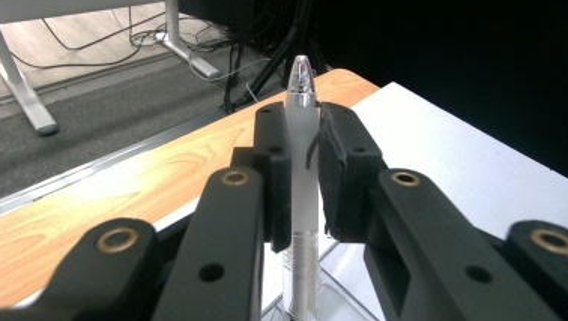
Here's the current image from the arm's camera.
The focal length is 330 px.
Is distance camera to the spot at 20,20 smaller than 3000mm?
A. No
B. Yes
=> B.
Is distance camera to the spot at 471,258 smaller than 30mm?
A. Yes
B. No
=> B.
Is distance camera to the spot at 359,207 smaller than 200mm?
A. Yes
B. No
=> A.
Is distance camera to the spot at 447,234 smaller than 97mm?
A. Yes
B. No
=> A.
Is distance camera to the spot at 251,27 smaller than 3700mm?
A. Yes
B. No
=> A.
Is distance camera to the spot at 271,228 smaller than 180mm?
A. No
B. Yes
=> B.
